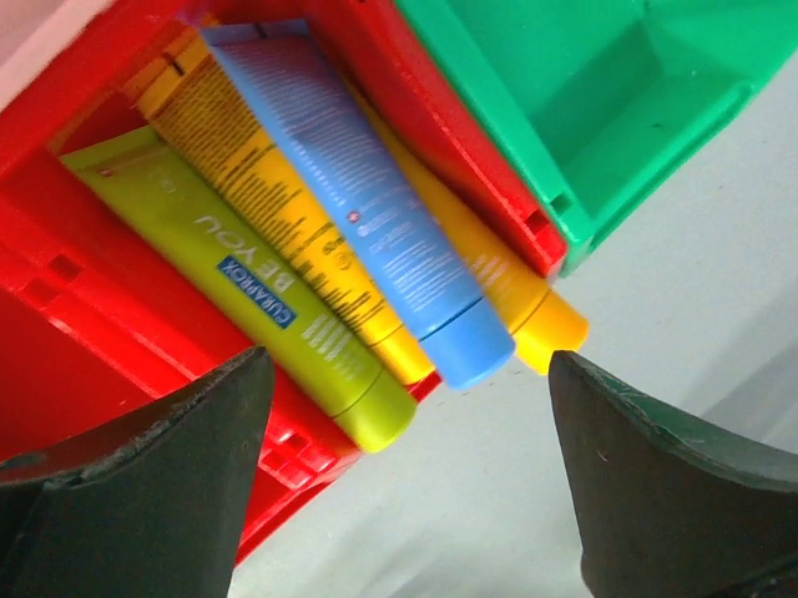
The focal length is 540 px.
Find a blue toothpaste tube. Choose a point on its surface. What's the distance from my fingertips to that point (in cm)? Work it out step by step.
Where the fingertips would meet: at (408, 368), depth ≈ 14.9 cm
Blue toothpaste tube: at (279, 71), depth ≈ 18.2 cm
Forward = object depth − fingertip depth = 18.2 − 14.9 = 3.3 cm
Right of the fingertips ≈ -4.4 cm
Down from the fingertips ≈ -9.7 cm
Straight-line distance = √(forward² + right² + down²) = √(3.3² + (-4.4)² + (-9.7)²) = 11.2 cm
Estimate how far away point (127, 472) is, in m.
0.076
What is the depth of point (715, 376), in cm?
34.1
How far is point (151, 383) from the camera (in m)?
0.162
